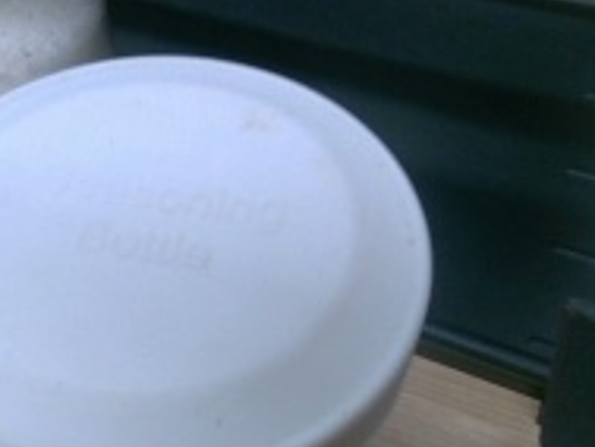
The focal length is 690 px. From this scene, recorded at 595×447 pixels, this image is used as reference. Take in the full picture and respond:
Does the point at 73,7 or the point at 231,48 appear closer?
the point at 73,7

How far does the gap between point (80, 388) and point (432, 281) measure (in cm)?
17.7

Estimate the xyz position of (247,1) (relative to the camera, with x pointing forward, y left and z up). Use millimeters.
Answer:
(314, 24, 98)

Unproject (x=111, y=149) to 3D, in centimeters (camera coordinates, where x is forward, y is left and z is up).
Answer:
(7.3, 2.0, 0.8)

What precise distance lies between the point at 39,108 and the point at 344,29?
0.805 ft

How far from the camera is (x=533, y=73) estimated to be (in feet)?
0.966

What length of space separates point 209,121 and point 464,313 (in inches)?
6.13

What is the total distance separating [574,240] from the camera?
23.8 centimetres

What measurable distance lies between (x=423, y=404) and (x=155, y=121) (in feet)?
0.489

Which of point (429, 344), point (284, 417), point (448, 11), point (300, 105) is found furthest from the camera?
point (448, 11)

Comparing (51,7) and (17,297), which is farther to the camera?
(51,7)

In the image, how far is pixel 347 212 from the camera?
2.76 inches

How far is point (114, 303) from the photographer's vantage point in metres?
0.061

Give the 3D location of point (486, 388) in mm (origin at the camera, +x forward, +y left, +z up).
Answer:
(207, -54, -48)

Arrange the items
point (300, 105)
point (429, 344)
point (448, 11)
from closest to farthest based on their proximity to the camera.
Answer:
1. point (300, 105)
2. point (429, 344)
3. point (448, 11)

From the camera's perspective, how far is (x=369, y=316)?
2.52 inches

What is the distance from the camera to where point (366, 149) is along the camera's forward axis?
0.077 metres

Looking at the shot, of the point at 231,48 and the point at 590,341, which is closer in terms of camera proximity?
the point at 590,341

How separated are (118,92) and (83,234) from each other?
2.0 cm

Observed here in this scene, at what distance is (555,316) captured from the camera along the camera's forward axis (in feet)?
0.711

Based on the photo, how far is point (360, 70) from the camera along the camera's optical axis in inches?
11.33

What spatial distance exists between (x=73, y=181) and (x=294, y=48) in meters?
0.236

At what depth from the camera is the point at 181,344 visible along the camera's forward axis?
0.196 ft
